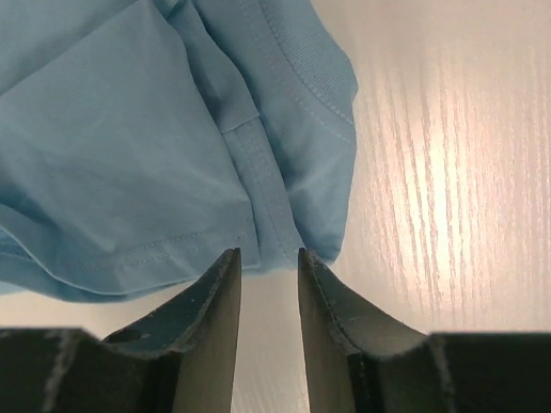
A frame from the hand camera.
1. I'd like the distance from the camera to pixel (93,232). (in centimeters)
21.7
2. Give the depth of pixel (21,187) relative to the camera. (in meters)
0.214
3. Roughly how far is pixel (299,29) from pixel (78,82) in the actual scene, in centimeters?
10.5
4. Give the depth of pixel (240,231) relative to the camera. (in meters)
0.195
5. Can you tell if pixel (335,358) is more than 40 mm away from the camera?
yes
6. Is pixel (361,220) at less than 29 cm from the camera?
yes
